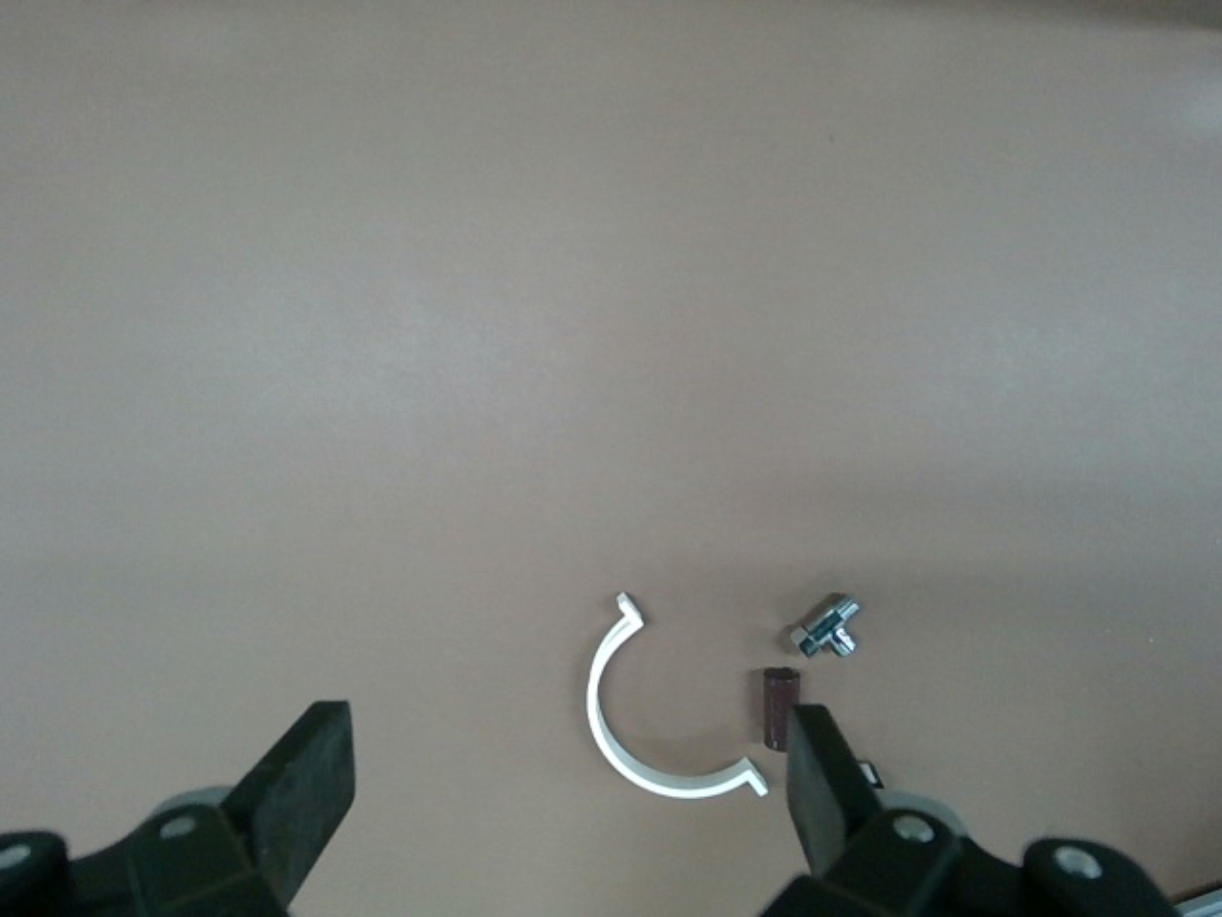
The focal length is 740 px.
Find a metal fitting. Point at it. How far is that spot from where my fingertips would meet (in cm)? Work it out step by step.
Where the fingertips would meet: at (570, 746), depth ≈ 16.4 cm
Metal fitting: at (825, 631), depth ≈ 59.5 cm
Ahead = object depth − fingertip depth = 59.5 − 16.4 = 43.1 cm
Right of the fingertips ≈ 17.9 cm
Down from the fingertips ≈ 7.0 cm
Distance = √(ahead² + right² + down²) = √(43.1² + 17.9² + 7.0²) = 47.2 cm
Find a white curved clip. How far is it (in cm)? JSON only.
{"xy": [669, 784], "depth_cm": 61.5}
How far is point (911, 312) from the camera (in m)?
0.59
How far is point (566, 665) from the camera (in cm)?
62.2
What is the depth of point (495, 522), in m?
0.61
